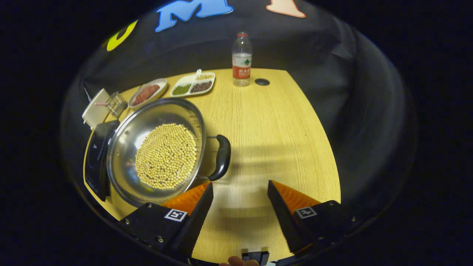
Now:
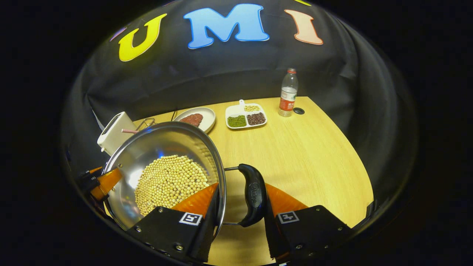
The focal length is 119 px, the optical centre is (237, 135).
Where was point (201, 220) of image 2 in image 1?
on the gripper
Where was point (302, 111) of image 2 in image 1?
[266, 83]
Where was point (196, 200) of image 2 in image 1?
on the gripper
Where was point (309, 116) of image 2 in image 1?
[273, 89]
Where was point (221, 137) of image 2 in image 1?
hidden
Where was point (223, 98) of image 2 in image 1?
[185, 70]
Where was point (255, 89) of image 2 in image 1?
[217, 59]
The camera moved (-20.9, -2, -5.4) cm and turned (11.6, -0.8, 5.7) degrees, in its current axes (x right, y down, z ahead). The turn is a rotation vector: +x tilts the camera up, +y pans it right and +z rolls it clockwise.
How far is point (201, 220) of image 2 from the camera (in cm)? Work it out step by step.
Same point in image 1: it moves with the camera, so can't triangulate
Depth by eye ≈ 5.9 cm
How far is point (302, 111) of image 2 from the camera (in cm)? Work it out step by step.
Same point in image 1: (266, 83)
Lens distortion: too large to triangulate
Depth by eye ≈ 48.5 cm
